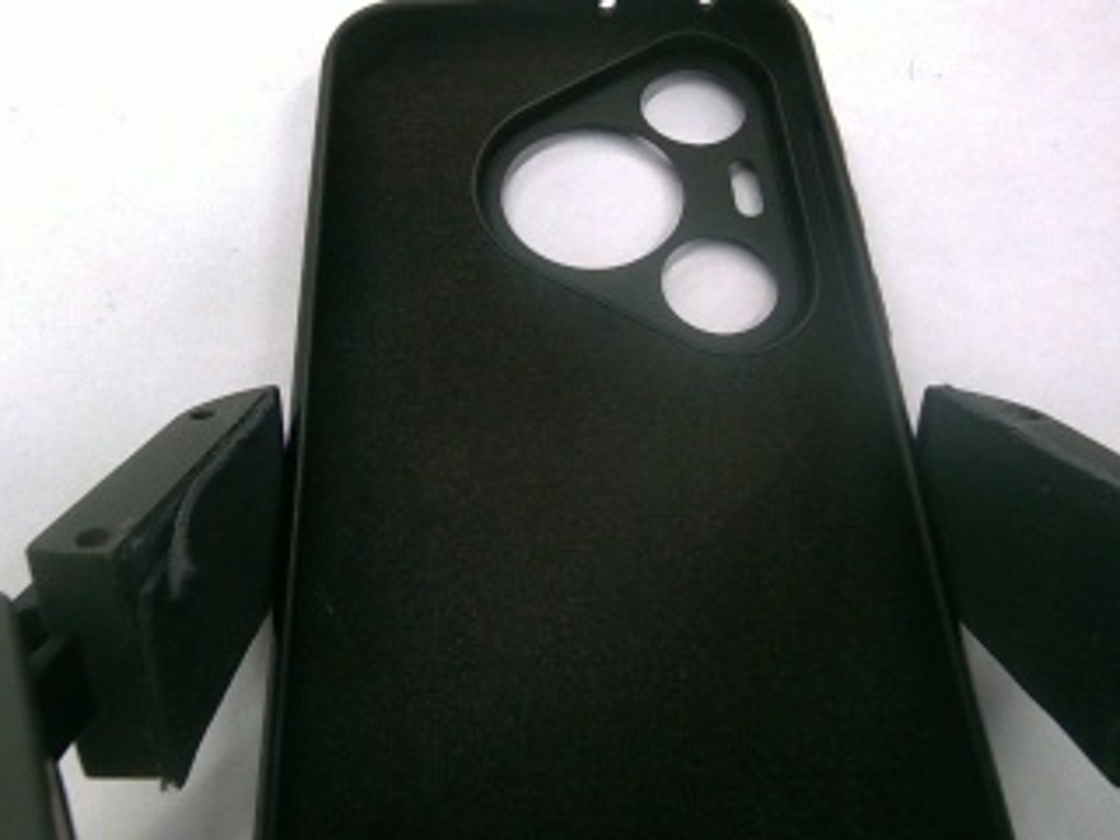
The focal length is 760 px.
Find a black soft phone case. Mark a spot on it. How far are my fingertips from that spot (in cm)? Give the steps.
Where the fingertips would meet: pixel (583, 471), depth ≈ 11.4 cm
Black soft phone case: pixel (617, 631), depth ≈ 8.3 cm
Forward = object depth - fingertip depth = 8.3 - 11.4 = -3.1 cm
Right of the fingertips ≈ 0.1 cm
Down from the fingertips ≈ 1.6 cm
Distance = sqrt(forward^2 + right^2 + down^2) = sqrt((-3.1)^2 + 0.1^2 + 1.6^2) = 3.5 cm
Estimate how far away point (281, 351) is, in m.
0.105
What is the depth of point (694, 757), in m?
0.078
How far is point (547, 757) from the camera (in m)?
0.078
